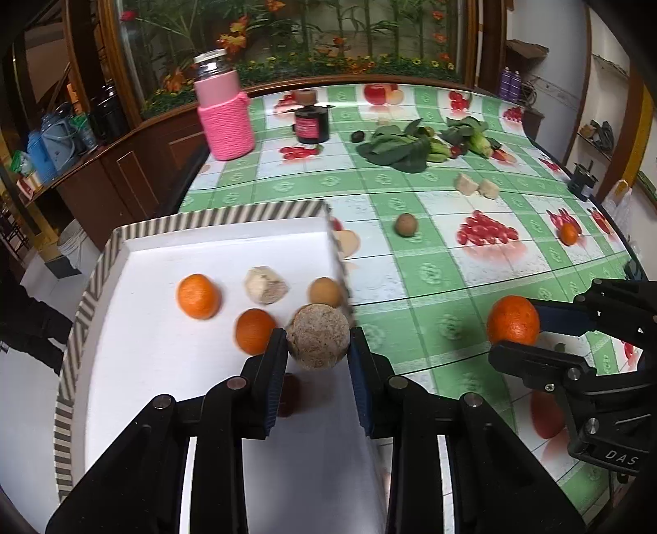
Query: Camera distance of point column 400, row 328?
Result: about 0.177 metres
Query: Report the point-to-point distance between point column 279, row 85 and point column 354, row 277.
Result: about 1.101 metres
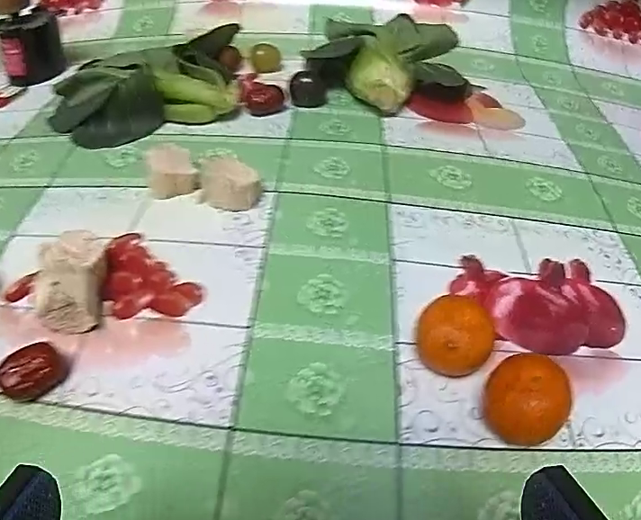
Query: Camera distance of point column 72, row 424?
Result: about 0.180 metres
Query: Report the point-to-point distance between point column 72, row 424 and point column 368, row 140.
Result: about 0.241 metres
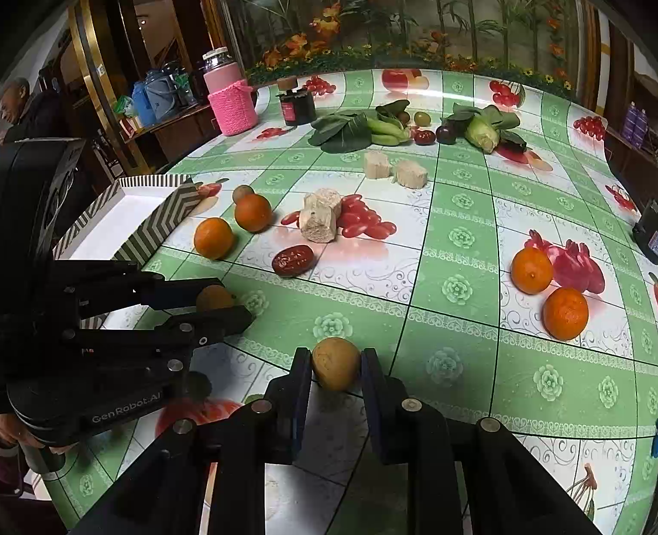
Query: Camera distance of point column 274, row 151?
Result: about 0.338 metres
Query: Report the point-to-point distance between point column 499, row 226 and point column 534, row 421.
Result: about 0.151 metres
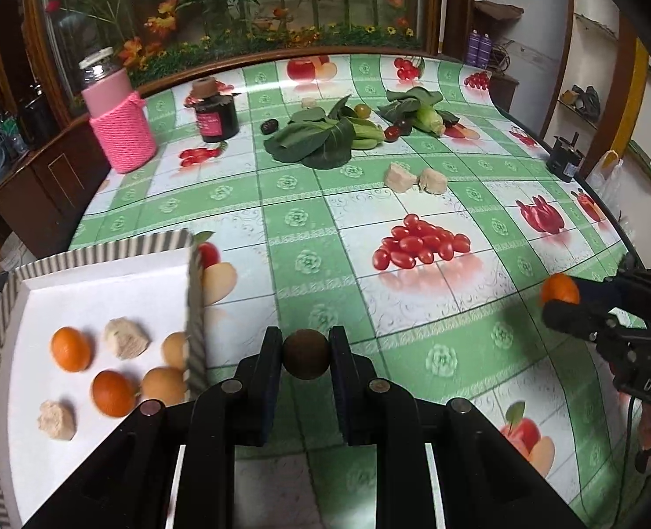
Query: Camera distance of point column 275, row 67?
Result: about 0.381 metres
Query: Report the point-to-point distance between point column 345, row 391 and point column 318, row 80.
Result: about 0.499 metres
